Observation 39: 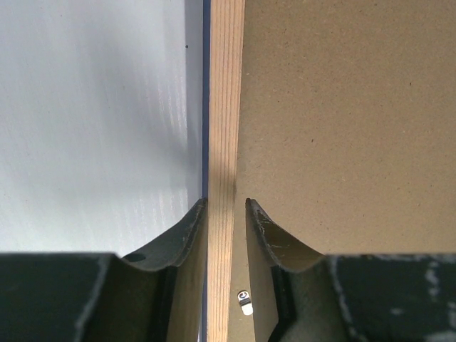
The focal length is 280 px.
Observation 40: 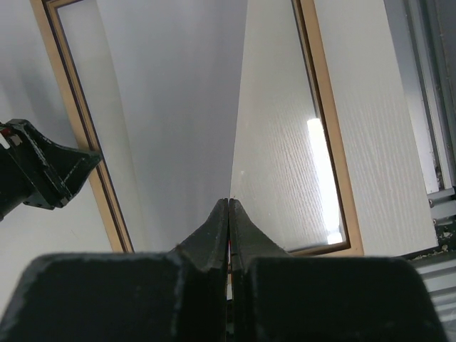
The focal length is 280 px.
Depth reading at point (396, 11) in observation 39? 5.4 in
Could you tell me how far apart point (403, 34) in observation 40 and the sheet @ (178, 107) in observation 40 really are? 11.6 in
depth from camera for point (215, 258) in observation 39 5.9 in
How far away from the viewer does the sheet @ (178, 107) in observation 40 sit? 14.4 in
